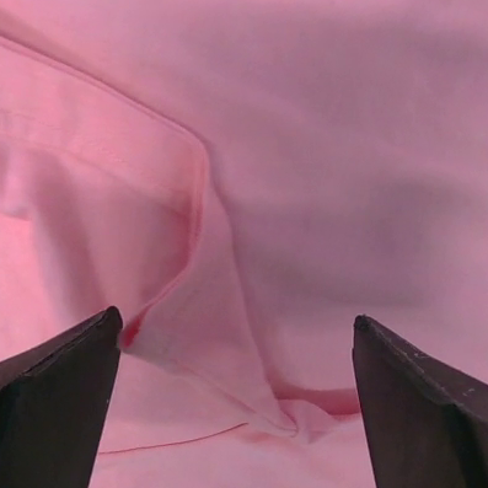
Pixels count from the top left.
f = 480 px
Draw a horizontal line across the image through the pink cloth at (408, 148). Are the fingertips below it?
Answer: Yes.
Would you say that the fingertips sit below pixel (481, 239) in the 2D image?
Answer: Yes.
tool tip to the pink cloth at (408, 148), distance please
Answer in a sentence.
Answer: The pink cloth is 8.3 centimetres away.
